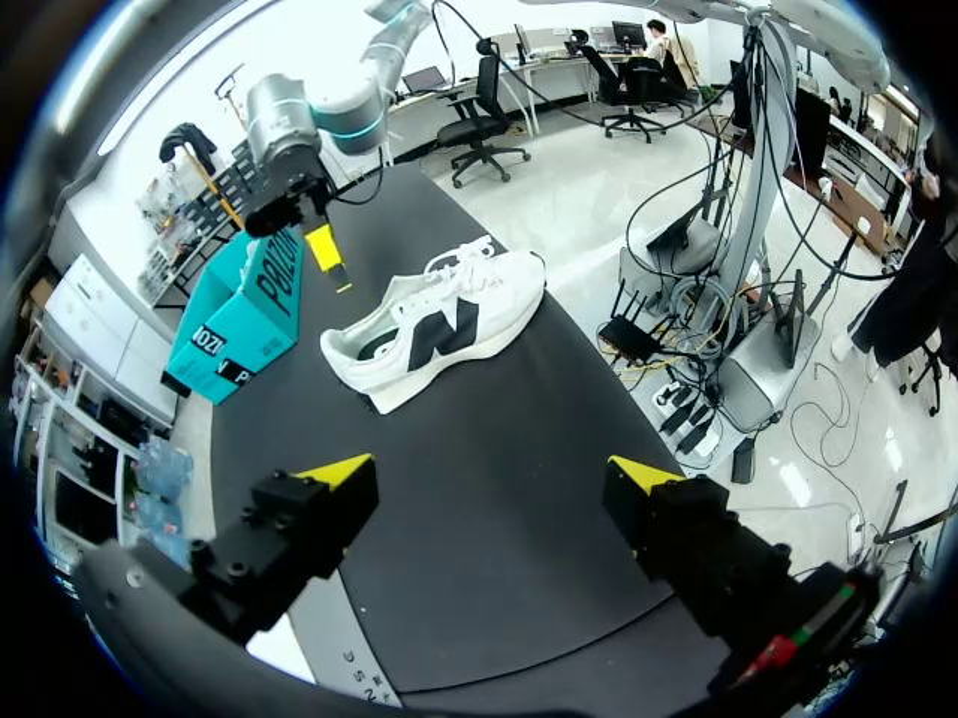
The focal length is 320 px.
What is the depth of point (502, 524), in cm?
28.1
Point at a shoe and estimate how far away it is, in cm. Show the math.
Location: (451, 314)
Edges: (415, 276), (462, 361)
Apparent span = √((462 − 415)² + (361 − 276)²) = 97 px
Actual span ≈ 11.6 cm
Depth = focal length × actual span / apparent span = 320 × 11.6 / 97 = 38.3 cm
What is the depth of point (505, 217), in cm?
184.1
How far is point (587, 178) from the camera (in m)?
1.898
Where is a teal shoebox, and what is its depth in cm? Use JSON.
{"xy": [241, 320], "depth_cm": 41.8}
